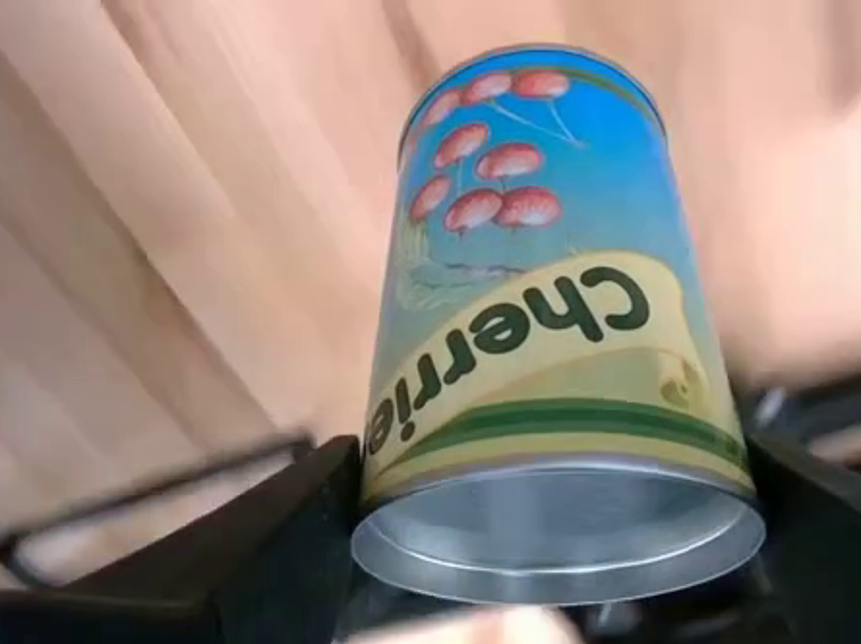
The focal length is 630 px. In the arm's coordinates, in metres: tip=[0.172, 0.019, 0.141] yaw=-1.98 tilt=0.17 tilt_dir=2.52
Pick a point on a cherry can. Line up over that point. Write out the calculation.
Cherry can: at (550, 368)
Spot straight below the gripper: (543, 198)
Gap right in the picture ≈ -0.003 m
Gap up in the picture ≈ 0.023 m (measured in the arm's xy plane; from this camera angle, the point appears below the landing spot)
Picture right, in the arm's axes = (cos(yaw), sin(yaw)) = (cos(-1.98), sin(-1.98)) = (-0.398, -0.917)
Picture up, in the arm's axes = (-sin(yaw), cos(yaw)) = (0.917, -0.398)
Move = gap right × picture right + gap up × picture up = -0.003 × (-0.398, -0.917) + 0.023 × (0.917, -0.398) = (0.022, -0.006) m
Goal = tip + move = (0.172, 0.019) + (0.022, -0.006) = (0.194, 0.013) m
Length of the move = √(0.022² + (-0.006)²) = 0.023 m
Lined up before the move (within 0.02 m)? 0.023 ≥ 0.02, so no
